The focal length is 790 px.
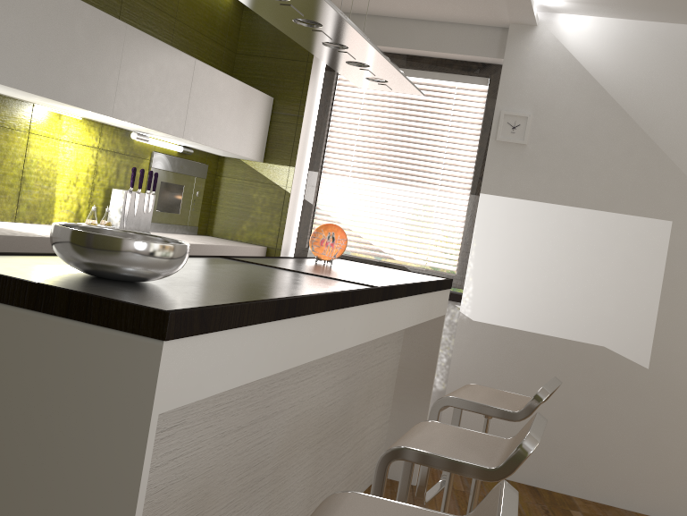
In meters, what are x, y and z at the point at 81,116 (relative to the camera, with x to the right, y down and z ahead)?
(-1.28, -0.69, 3.92)

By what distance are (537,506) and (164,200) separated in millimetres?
2764

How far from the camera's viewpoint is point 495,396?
128 inches

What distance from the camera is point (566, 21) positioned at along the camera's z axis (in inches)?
180

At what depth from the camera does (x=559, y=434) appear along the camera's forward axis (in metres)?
4.57

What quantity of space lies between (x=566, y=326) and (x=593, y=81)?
143 cm

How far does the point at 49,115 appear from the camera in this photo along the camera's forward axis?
3.74 meters

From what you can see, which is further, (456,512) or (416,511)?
(456,512)

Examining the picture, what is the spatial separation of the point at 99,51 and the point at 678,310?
10.8ft

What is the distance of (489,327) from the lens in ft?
15.4

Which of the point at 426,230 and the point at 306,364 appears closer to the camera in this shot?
the point at 306,364

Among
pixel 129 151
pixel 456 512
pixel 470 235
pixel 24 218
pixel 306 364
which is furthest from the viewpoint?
pixel 470 235

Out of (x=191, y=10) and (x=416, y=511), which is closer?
(x=416, y=511)

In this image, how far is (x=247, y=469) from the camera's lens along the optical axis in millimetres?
2505

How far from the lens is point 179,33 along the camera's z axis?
465 cm

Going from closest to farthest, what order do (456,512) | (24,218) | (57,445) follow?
(57,445) < (24,218) < (456,512)

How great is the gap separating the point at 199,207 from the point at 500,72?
2.12m

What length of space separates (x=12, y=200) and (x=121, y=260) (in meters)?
2.16

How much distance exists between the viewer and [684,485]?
14.3 feet

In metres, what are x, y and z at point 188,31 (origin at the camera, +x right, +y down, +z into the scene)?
(-0.92, -1.35, 4.75)

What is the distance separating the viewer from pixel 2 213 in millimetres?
3571

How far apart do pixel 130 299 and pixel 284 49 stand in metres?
3.95

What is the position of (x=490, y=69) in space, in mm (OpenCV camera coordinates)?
(928, -1194, 4974)
